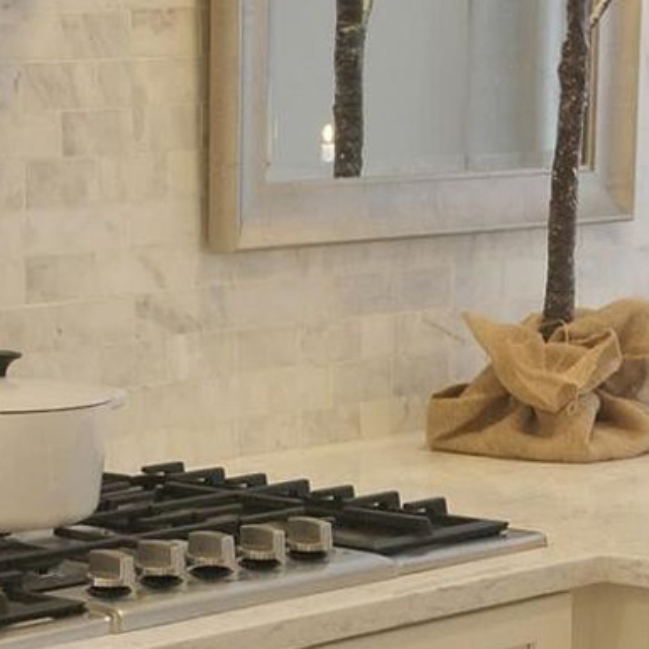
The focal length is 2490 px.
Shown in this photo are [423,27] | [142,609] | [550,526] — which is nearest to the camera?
[142,609]

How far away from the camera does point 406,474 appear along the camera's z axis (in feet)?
9.25

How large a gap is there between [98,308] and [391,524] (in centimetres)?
51

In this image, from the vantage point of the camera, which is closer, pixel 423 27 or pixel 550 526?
pixel 550 526

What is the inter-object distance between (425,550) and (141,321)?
1.96ft

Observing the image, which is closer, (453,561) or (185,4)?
(453,561)

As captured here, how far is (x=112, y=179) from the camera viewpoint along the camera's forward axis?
2752mm

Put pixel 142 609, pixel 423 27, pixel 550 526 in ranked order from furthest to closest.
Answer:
pixel 423 27 > pixel 550 526 > pixel 142 609

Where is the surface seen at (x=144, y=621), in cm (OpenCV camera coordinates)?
(-15, 24, 207)

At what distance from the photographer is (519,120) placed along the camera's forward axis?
3.15 meters

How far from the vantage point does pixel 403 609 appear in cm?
221

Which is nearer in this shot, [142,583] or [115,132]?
[142,583]

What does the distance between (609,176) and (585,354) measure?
18.6 inches

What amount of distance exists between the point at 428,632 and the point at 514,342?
0.73 metres

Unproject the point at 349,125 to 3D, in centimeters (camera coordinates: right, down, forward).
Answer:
(3, -23, 292)

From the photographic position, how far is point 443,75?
3039mm

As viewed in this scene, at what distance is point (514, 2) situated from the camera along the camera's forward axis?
3.13 m

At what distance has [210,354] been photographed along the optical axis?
2.88m

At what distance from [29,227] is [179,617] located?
70cm

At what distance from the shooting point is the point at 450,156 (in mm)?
3069

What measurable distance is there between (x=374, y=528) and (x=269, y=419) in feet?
1.80

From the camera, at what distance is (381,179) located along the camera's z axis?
297 cm

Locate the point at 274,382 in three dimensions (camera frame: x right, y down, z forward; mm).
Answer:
(-59, 69, 2952)
